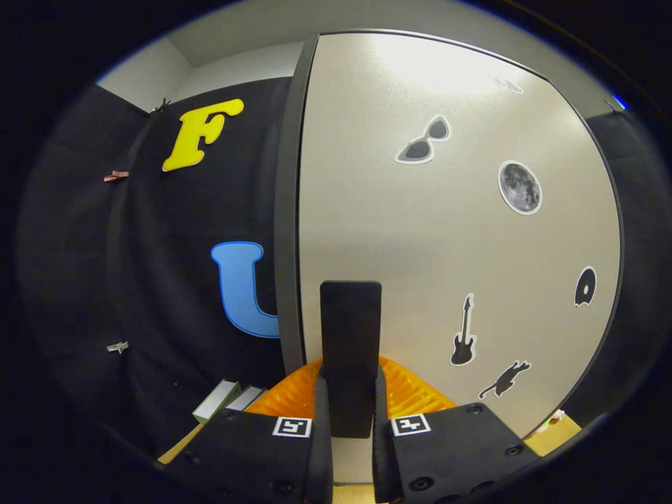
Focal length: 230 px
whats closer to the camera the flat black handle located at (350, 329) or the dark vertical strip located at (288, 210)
the flat black handle
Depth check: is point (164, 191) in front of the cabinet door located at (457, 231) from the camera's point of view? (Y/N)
N
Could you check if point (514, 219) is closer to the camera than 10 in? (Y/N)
Y
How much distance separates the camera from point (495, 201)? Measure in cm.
13.0 cm
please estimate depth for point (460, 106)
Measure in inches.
5.1 in
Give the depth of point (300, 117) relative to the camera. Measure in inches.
5.8 in
